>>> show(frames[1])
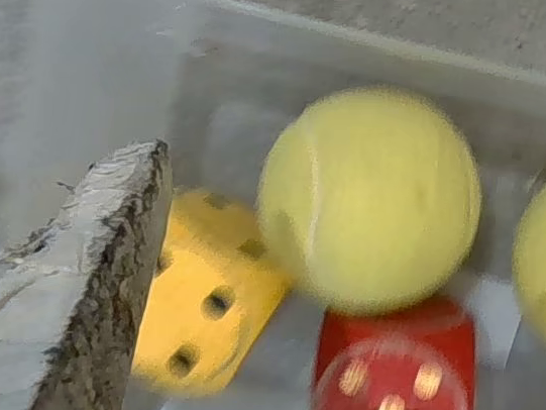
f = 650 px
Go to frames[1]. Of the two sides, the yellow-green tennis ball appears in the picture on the right.
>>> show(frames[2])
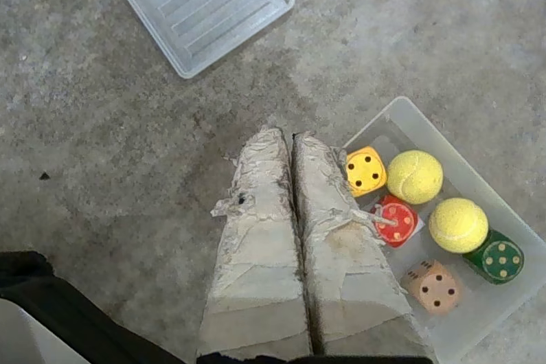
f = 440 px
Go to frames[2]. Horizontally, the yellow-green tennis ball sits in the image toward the right.
